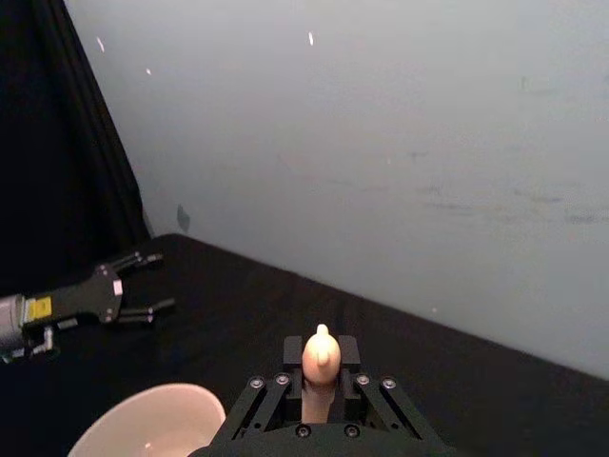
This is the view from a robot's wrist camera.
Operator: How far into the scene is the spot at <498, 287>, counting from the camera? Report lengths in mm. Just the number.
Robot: 413
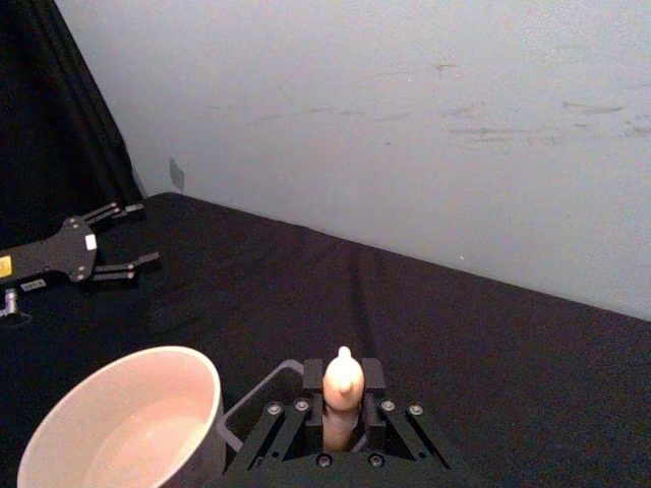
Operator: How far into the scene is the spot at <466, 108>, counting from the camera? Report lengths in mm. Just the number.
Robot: 367
